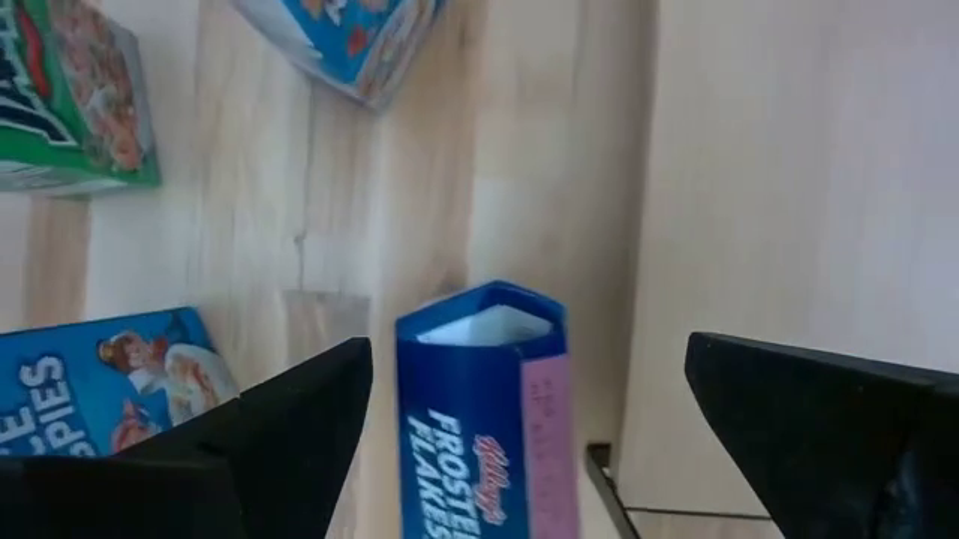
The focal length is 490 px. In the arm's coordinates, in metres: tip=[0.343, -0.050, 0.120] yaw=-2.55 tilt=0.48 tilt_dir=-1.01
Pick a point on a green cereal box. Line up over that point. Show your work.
Green cereal box: at (78, 150)
Going straight down, the gripper lands at: (528, 358)
Error right in the image ≈ -0.162 m
Error up in the image ≈ 0.075 m
Image right, in the arm's axes = (cos(yaw), sin(yaw)) = (cos(-2.55), sin(-2.55)) = (-0.830, -0.558)
Image up, in the arm's axes = (-sin(yaw), cos(yaw)) = (0.558, -0.830)
Move = error right × image right + error up × image up = -0.162 × (-0.830, -0.558) + 0.075 × (0.558, -0.830) = (0.176, 0.028) m
Target = tip + move = (0.343, -0.050) + (0.176, 0.028) = (0.519, -0.022) m
Distance to move = √(0.176² + 0.028²) = 0.178 m
Lined up already (within 0.02 m)? 0.178 ≥ 0.02, so no
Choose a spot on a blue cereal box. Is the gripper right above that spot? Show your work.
Blue cereal box: at (487, 466)
Going straight down, the gripper lands at: (528, 358)
Error right in the image ≈ -0.010 m
Error up in the image ≈ -0.021 m
Image right, in the arm's axes = (cos(yaw), sin(yaw)) = (cos(-2.55), sin(-2.55)) = (-0.830, -0.558)
Image up, in the arm's axes = (-sin(yaw), cos(yaw)) = (0.558, -0.830)
Move = error right × image right + error up × image up = -0.010 × (-0.830, -0.558) + (-0.021) × (0.558, -0.830) = (-0.003, 0.023) m
Target = tip + move = (0.343, -0.050) + (-0.003, 0.023) = (0.340, -0.027) m
Distance to move = √((-0.003)² + 0.023²) = 0.023 m
Lined up (within 0.02 m)? 0.023 ≥ 0.02, so no
